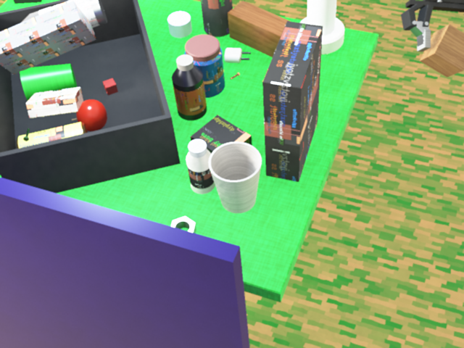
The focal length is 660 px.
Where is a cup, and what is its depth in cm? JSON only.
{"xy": [235, 168], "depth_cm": 112.6}
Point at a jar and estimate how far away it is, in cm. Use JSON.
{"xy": [208, 62], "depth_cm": 123.5}
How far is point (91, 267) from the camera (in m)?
0.777
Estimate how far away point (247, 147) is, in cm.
108.7
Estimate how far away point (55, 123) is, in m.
1.283
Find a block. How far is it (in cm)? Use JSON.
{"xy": [446, 51], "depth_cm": 77.2}
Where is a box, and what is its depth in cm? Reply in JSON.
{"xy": [291, 99], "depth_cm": 100.8}
